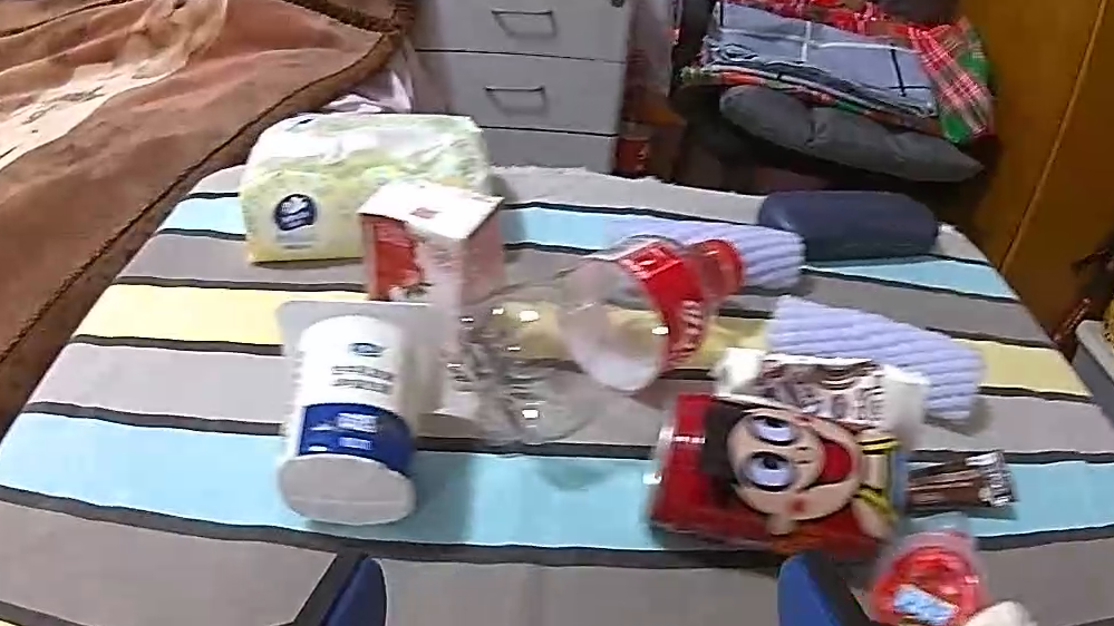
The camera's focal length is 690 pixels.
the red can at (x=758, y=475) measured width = 4.7 centimeters.
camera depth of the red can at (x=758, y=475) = 20.9 centimeters.
